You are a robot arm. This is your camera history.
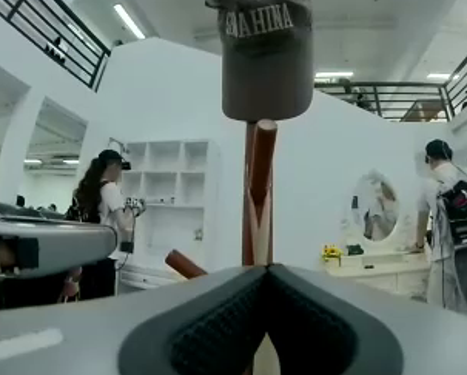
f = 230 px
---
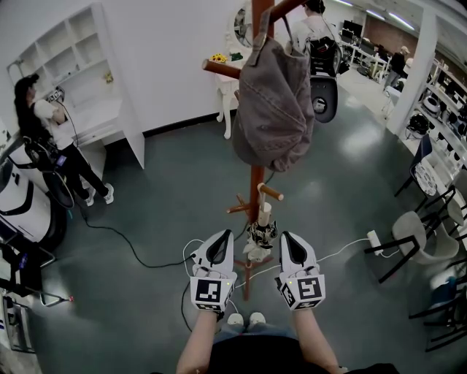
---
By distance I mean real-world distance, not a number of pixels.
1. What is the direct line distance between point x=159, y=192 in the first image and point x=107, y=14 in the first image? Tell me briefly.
The distance is about 16.1 feet.
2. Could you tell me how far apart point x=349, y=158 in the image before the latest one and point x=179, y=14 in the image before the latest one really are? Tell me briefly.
~17.3 feet
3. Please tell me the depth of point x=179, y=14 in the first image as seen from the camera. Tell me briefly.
15.4 feet, roughly.
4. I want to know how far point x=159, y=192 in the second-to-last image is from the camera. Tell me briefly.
7.5 feet, roughly.
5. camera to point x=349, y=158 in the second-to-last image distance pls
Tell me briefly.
Close to 6.6 feet.
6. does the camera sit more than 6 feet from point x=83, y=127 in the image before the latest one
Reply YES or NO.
YES
